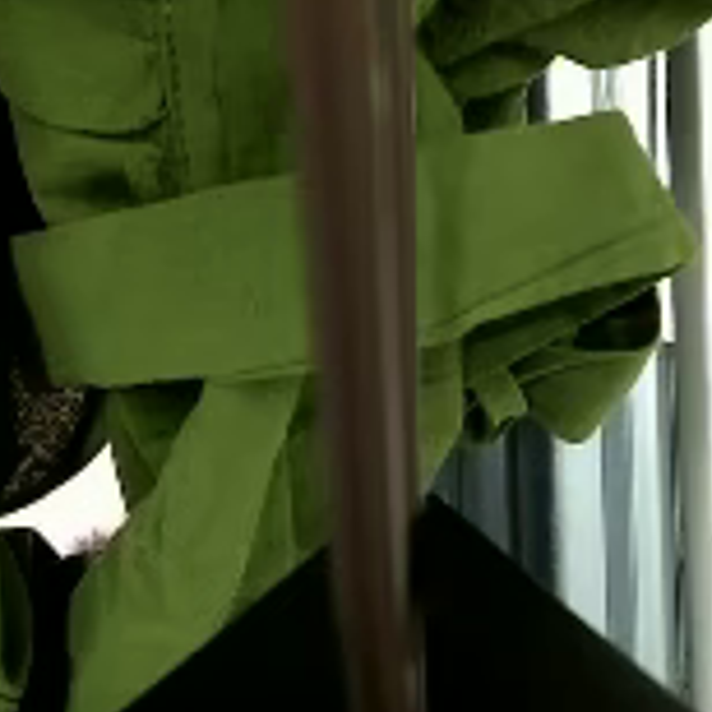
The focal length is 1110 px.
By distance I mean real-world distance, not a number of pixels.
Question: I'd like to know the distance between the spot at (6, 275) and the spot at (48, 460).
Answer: approx. 4.1 cm

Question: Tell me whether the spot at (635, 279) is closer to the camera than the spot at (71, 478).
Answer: yes

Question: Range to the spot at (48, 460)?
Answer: approx. 22.9 cm

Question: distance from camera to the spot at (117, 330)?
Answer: approx. 18.9 cm

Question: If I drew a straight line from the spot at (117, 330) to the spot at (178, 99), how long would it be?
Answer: approx. 4.0 cm

